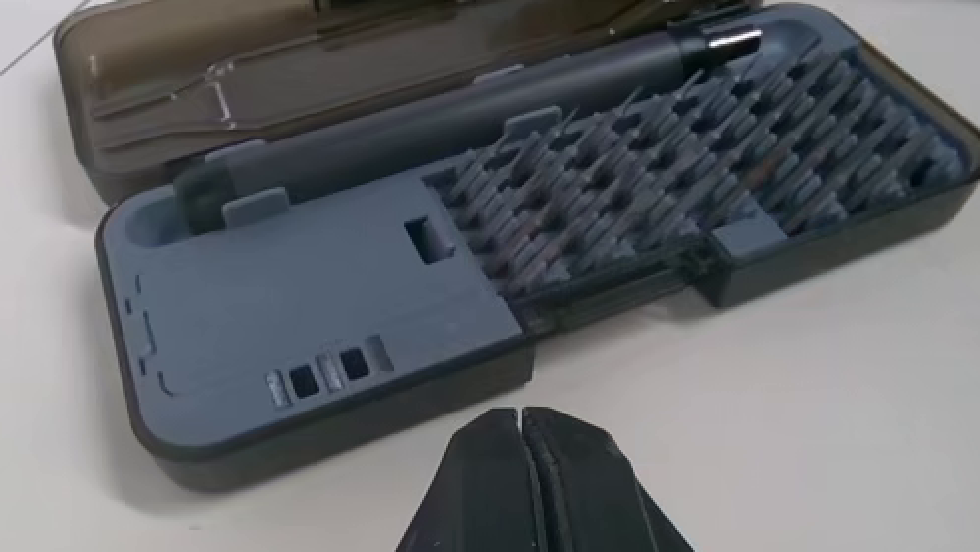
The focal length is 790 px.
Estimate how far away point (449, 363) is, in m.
0.153
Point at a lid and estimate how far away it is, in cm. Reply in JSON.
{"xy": [281, 50], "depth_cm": 22.9}
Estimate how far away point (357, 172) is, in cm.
18.5
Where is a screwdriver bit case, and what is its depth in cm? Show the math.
Position in the image: (393, 162)
Edge pixels: (100, 262), (905, 73)
Apparent span = √((905 - 100)² + (262 - 73)²) = 827 px
Real span ≈ 20.0 cm
Distance = focal length · real span / apparent span = 790 · 20.0 / 827 = 19.1 cm
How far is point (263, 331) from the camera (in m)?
0.161
